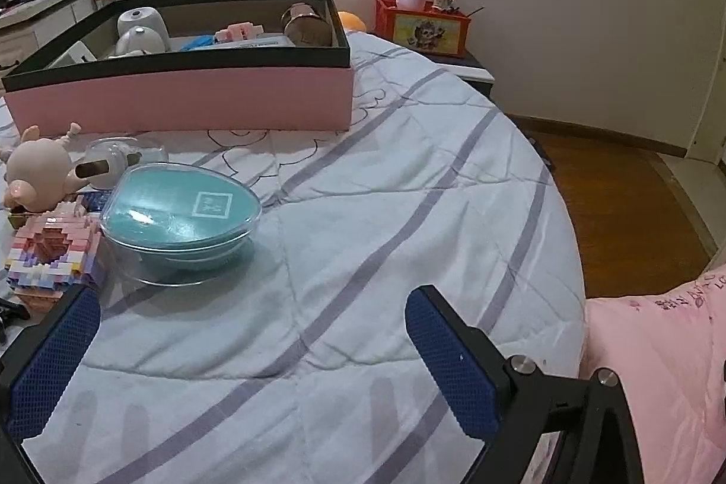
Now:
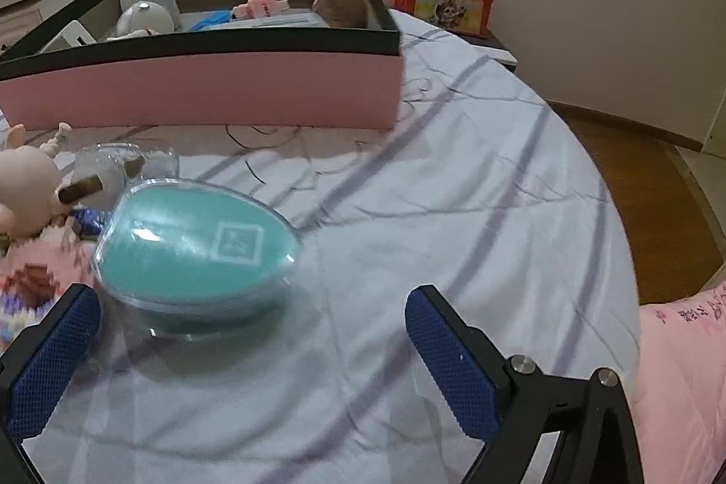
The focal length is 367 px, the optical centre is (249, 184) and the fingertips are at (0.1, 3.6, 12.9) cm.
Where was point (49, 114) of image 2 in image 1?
[55, 122]
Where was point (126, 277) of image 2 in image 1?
[125, 231]
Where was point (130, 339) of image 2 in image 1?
[127, 287]
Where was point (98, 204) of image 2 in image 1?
[103, 183]
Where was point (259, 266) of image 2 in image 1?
[228, 219]
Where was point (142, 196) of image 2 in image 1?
[139, 174]
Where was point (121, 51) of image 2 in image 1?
[120, 68]
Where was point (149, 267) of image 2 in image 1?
[143, 223]
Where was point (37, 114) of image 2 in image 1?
[44, 122]
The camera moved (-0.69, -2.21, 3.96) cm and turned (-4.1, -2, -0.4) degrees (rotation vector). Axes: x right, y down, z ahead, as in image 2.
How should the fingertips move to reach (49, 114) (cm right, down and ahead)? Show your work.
Same point in image 1: (55, 122)
Lens distortion: large, but it mostly cancels out here
With the camera's turn undone = (55, 122) rotated by (4.1, 2, 0.4) degrees = (69, 95)
Shift in x = 69 − 49 = 20 px
Pixels from centre = 69 − 249 = -180 px
Depth = (focal length × move right − pixels from centre × move ahead) ÷ shift = (367 × (-0.69) − (-180) × 3.96) ÷ 20 = (-253.23 − (-712.8)) ÷ 20 = 459.57 ÷ 20 = 23.0 cm
Right of the camera ≈ -14.3 cm
Down from the camera ≈ -5.0 cm
From the fingertips = (right, down, depth) − fingertips = (-14.3, -5.0, 23.0) − (0.1, 3.6, 12.9) = (-14.4, -8.6, 10.1) cm
Between the fingers? no
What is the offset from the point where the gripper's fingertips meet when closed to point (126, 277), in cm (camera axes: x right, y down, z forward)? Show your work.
Same point in image 1: (125, 231)
Lens distortion: small
With the camera's turn undone = (125, 231) rotated by (4.1, 2, 0.4) degrees = (140, 203)
Shift in y = 203 − 277 = -74 px
Pixels from centre = 203 − 184 = 19 px
Depth = (focal length × move down − pixels from centre × move ahead) ÷ shift = (367 × (-2.21) − 19 × 3.96) ÷ (-74) = (-811.07 − 75.24) ÷ (-74) = -886.31 ÷ (-74) = 12.0 cm
Right of the camera ≈ -4.3 cm
Down from the camera ≈ 3.3 cm
From the fingertips = (right, down, depth) − fingertips = (-4.3, 3.3, 12.0) − (0.1, 3.6, 12.9) = (-4.4, -0.3, -0.9) cm
Between the fingers? maybe
